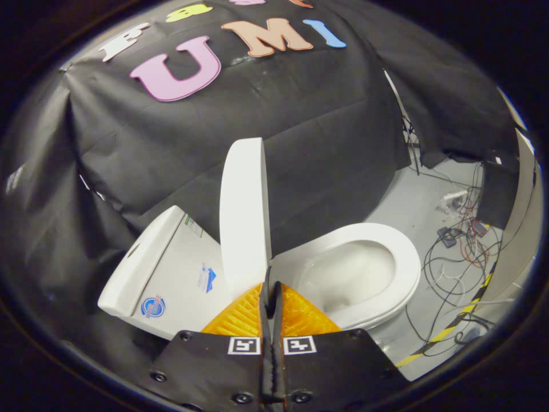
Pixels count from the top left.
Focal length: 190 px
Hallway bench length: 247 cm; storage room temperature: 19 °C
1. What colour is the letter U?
Pinkish purple
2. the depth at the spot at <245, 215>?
about 5.3 inches
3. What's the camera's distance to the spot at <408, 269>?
about 11.3 inches
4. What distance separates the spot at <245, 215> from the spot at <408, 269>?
about 14.0 inches
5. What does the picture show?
A fisheye view of a gripper with orange fingers in front of a white toilet, with black sheeting and colourful letters behind it and cables on the floor.
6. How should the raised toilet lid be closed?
Lower it gently, without slamming
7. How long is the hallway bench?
247 cm
